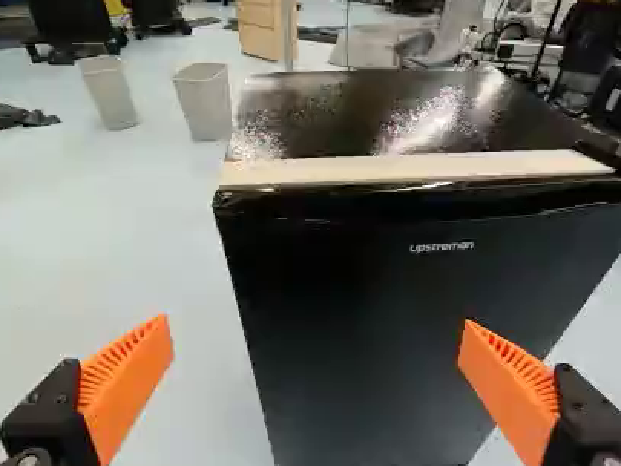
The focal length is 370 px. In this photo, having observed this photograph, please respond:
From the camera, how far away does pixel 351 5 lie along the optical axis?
5.961 metres

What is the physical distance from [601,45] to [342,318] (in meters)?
2.845

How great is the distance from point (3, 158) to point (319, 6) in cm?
524.6

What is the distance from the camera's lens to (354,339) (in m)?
0.501

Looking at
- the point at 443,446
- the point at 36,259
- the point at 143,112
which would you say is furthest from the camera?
the point at 143,112

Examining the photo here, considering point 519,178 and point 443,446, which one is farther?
point 443,446

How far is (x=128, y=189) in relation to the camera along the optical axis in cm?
189.5

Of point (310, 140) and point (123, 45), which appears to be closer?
point (310, 140)

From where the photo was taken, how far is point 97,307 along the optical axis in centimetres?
128.1

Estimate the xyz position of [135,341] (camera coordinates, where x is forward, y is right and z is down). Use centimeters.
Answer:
(15.4, -7.4, 4.6)

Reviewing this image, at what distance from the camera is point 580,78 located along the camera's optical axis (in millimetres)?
2349

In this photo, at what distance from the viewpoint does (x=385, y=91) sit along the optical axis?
59.4 centimetres

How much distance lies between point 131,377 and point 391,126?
0.440m

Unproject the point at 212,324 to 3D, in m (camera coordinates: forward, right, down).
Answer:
(1.210, -0.324, 0.304)

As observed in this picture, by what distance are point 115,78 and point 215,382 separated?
6.570ft

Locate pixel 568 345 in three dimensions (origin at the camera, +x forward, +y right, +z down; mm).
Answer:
(1118, 817, 358)

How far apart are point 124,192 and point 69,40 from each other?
310.2 cm

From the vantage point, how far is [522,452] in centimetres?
12.5

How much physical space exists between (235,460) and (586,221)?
898 mm

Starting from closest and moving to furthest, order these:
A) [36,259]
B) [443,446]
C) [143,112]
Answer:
1. [443,446]
2. [36,259]
3. [143,112]

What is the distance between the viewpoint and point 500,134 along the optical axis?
46.9 cm

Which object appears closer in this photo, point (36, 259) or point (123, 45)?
point (36, 259)

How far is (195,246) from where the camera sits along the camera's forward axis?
1523mm
